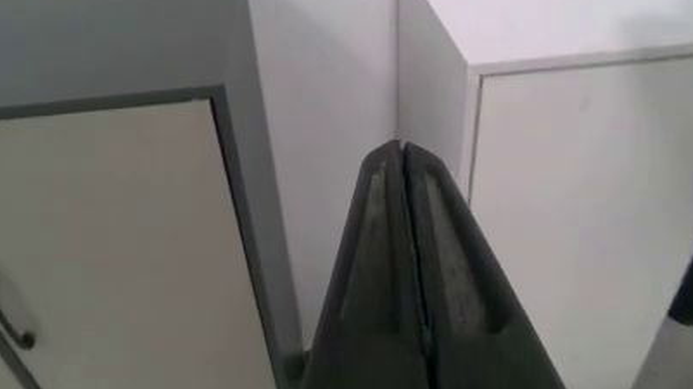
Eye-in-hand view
> Is point <603, 381> nearer than 1.7 m to the camera or not? Reply YES or NO.
YES.
> Along the camera's optical axis, how much farther is point <277, 28> than point <106, 144>? Answer in metres. No need to be exact.
0.26
> Compare the depth of point <175, 267> and point <9, 133>. Which is farther?
point <175, 267>
> What is the direct line distance between point <603, 381> and point <277, 28>? Answer in metres. No need to be exact.
0.64
> How far is point <206, 101> from where the picture was taken? Answer in metres. No need to be exact.
0.44
> Is distance camera to point <410, 64> smaller than 1 m? Reply YES or NO.
YES.
> How far apart, point to point, are point <106, 144> and point <175, 267>? Answer in metres. No need to be exact.
0.14
